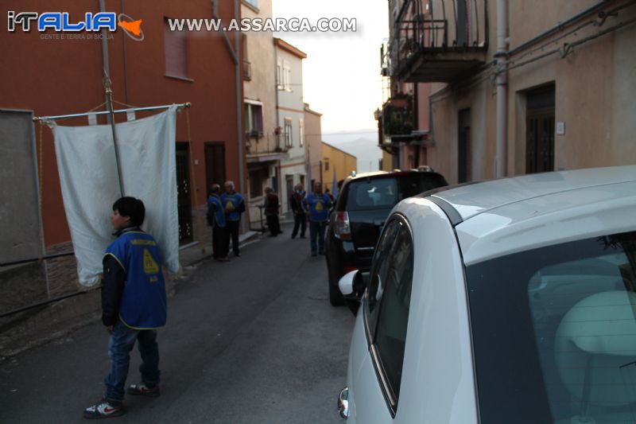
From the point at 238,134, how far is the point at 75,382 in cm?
1241

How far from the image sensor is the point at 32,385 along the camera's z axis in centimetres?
505

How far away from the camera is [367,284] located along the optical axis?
3.19m

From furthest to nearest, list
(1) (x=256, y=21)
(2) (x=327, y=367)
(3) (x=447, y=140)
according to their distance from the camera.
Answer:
(1) (x=256, y=21), (3) (x=447, y=140), (2) (x=327, y=367)

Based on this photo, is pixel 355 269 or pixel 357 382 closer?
pixel 357 382

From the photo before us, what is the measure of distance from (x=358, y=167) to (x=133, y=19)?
5827 centimetres

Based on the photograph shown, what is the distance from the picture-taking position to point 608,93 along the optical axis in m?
6.47

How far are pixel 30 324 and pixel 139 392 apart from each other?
2.94 meters

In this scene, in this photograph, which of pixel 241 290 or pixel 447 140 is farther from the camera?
pixel 447 140

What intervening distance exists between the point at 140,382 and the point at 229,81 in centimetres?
1238

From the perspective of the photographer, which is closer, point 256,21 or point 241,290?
point 241,290

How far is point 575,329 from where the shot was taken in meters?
1.39

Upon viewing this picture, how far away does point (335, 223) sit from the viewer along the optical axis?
7137mm

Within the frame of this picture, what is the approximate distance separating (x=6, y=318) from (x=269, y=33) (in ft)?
77.2

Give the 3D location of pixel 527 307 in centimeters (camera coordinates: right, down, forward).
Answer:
(50, 23, 135)

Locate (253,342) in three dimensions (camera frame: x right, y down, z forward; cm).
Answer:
(-71, 143, 613)

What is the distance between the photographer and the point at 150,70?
12.0 meters

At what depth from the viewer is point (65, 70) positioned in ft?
29.8

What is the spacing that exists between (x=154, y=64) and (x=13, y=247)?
585cm

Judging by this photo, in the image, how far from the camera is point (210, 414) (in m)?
4.35

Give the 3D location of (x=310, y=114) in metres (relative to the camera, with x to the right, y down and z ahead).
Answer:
(-0.54, -7.03, 40.31)

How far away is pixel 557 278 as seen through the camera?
138 cm

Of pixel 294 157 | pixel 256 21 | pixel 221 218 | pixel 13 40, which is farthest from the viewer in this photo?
pixel 294 157
